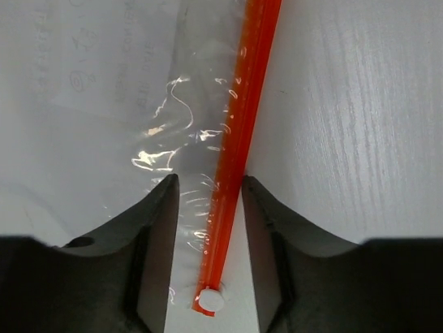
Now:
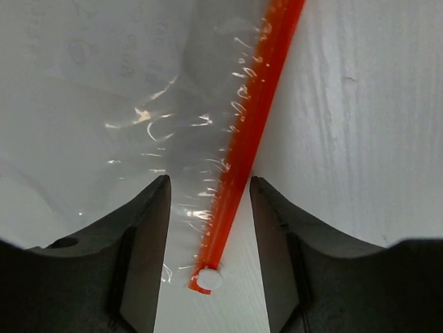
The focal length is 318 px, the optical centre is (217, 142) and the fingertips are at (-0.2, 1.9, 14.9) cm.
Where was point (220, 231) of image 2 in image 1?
[217, 248]
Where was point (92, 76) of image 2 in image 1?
[88, 103]
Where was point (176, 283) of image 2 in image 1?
[180, 304]
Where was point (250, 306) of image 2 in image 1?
[252, 330]
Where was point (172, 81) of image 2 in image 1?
[161, 106]
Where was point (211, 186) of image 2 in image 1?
[204, 205]
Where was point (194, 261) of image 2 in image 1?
[195, 281]
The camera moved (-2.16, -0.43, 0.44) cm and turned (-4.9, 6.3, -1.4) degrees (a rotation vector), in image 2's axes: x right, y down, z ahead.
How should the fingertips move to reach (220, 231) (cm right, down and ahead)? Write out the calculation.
In image 1: (217, 248)
Lens distortion: small
Without the rotation = (217, 248) rotated by (4.9, -6.3, 1.4) degrees = (180, 219)
Shift in x = 180 − 220 = -40 px
Pixels from centre = 180 − 217 = -37 px
Depth = (focal length × move right − pixels from centre × move ahead) ÷ shift = (318 × (-2.16) − (-37) × 0.44) ÷ (-40) = (-686.88 − (-16.28)) ÷ (-40) = -670.6 ÷ (-40) = 16.8 cm
Right of the camera = (x − centre x) × depth ÷ focal length = (220 − 217) × 16.8 ÷ 318 = 0.2 cm
Down from the camera = (y − centre y) × depth ÷ focal length = (231 − 142) × 16.8 ÷ 318 = 4.7 cm
Offset = (right, down, depth) − fingertips = (0.2, 4.7, 16.8) − (-0.2, 1.9, 14.9) = (0.4, 2.8, 1.9) cm
If I closed now, would that point be between the fingertips? no
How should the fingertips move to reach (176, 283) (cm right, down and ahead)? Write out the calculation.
In image 1: (180, 304)
Lens distortion: small
Without the rotation = (180, 304) rotated by (4.9, -6.3, 1.4) degrees = (143, 272)
Shift in x = 143 − 176 = -33 px
Pixels from centre = 143 − 217 = -74 px
Depth = (focal length × move right − pixels from centre × move ahead) ÷ shift = (318 × (-2.16) − (-74) × 0.44) ÷ (-33) = (-686.88 − (-32.56)) ÷ (-33) = -654.32 ÷ (-33) = 19.8 cm
Right of the camera = (x − centre x) × depth ÷ focal length = (176 − 217) × 19.8 ÷ 318 = -2.6 cm
Down from the camera = (y − centre y) × depth ÷ focal length = (283 − 142) × 19.8 ÷ 318 = 8.8 cm
Offset = (right, down, depth) − fingertips = (-2.6, 8.8, 19.8) − (-0.2, 1.9, 14.9) = (-2.4, 6.9, 4.9) cm
If I closed now, would that point be between the fingertips? no
